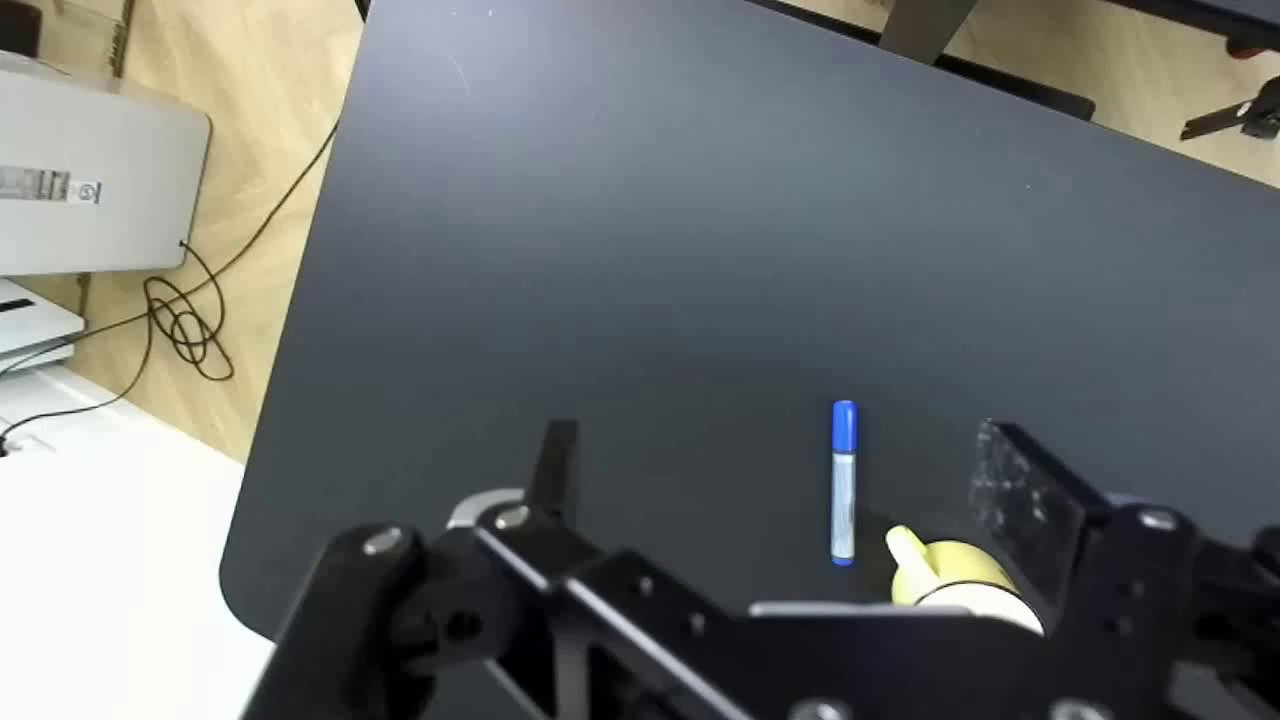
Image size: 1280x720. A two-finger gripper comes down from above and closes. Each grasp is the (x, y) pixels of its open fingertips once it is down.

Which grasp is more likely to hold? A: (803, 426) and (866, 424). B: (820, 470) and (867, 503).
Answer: B

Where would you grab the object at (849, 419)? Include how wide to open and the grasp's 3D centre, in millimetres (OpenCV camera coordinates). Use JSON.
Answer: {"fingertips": [[820, 478], [866, 479]], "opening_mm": 35, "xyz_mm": [156, 90, 574]}

